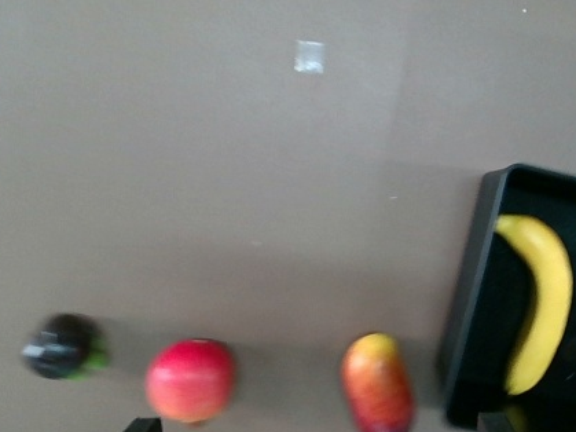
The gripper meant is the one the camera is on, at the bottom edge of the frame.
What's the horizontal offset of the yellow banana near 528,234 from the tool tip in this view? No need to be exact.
Maybe 18 cm right.
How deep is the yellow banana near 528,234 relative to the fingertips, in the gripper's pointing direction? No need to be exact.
Approximately 36 cm.
